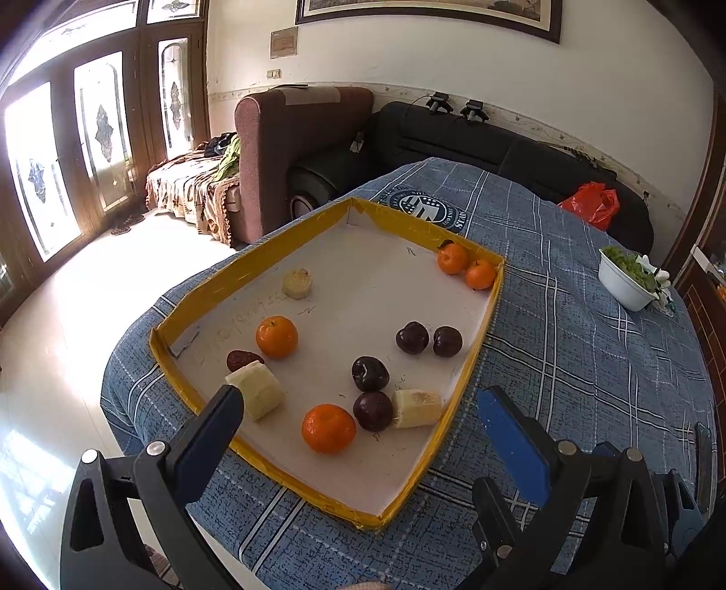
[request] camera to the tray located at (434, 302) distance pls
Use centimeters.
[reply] 30.0 centimeters
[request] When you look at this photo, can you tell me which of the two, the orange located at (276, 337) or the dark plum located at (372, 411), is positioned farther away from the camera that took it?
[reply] the orange
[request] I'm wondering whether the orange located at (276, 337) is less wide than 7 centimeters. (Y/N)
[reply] Y
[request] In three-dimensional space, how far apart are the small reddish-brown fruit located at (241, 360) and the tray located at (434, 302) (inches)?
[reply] 8.1 inches
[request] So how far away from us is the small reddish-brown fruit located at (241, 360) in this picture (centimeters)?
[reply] 20.4 centimeters
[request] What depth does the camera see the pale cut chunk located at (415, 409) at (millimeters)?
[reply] 180 millimeters
